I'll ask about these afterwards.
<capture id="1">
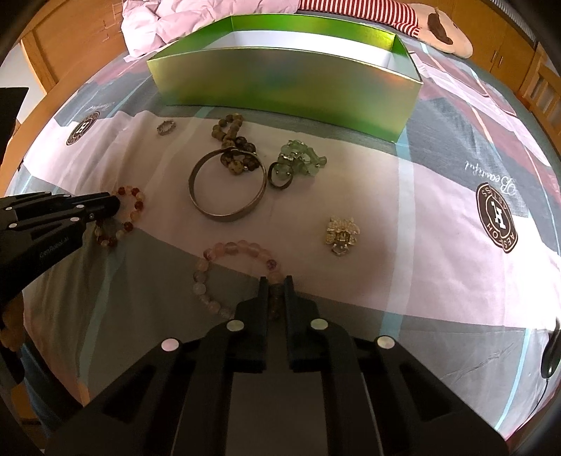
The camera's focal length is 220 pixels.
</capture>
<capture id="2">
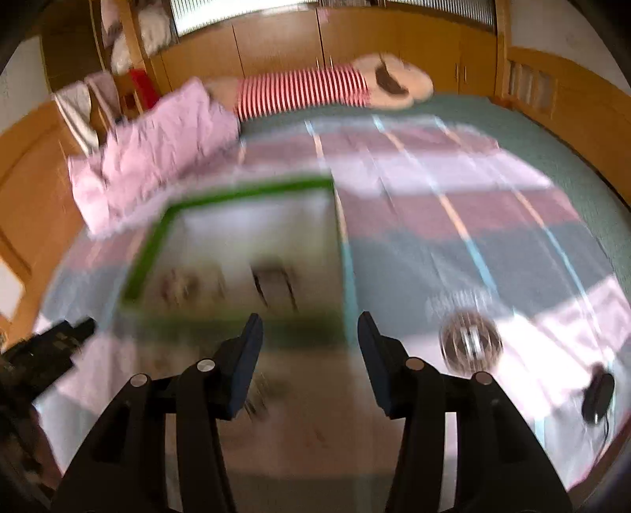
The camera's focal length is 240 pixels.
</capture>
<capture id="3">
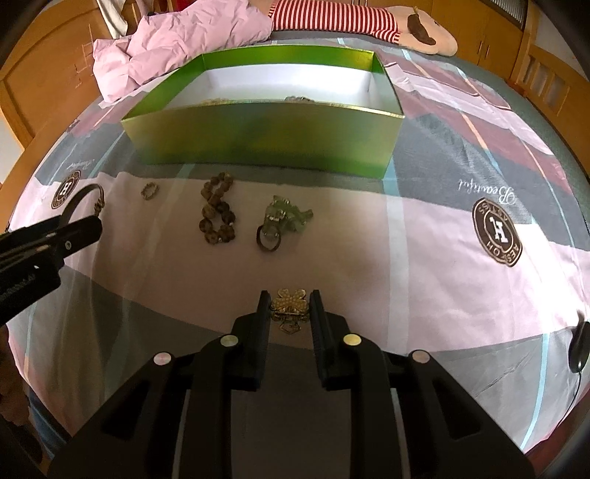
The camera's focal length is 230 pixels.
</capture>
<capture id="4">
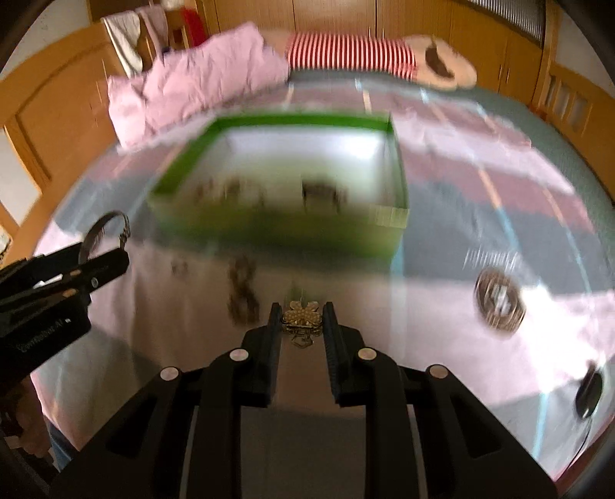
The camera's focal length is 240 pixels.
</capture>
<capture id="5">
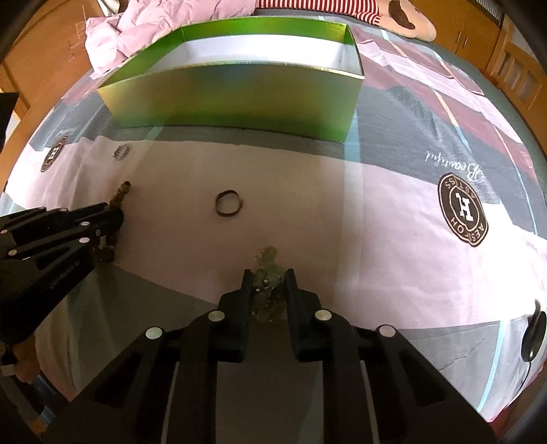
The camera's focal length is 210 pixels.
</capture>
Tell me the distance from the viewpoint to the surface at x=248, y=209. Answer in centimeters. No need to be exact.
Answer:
I'd say 15 cm.
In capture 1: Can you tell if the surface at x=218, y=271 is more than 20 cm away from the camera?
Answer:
No.
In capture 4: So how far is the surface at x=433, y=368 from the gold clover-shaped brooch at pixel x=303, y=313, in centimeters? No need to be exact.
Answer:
The distance is about 7 cm.
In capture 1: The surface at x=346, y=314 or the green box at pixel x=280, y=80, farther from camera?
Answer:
The green box at pixel x=280, y=80 is the more distant one.
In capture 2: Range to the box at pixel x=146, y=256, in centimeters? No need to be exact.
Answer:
29 cm from the camera.
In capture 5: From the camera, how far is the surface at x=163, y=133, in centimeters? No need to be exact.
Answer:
Looks like 19 cm.
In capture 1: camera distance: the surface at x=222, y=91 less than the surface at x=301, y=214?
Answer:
No.
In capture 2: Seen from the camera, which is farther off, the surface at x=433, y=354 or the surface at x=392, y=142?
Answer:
That would be the surface at x=392, y=142.
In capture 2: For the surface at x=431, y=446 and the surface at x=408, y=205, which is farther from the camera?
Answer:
I'd go with the surface at x=408, y=205.
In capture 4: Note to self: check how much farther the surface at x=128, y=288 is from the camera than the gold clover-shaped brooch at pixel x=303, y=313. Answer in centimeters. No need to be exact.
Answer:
About 12 cm.
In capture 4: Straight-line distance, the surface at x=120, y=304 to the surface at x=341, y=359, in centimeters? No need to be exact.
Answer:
Just about 28 cm.
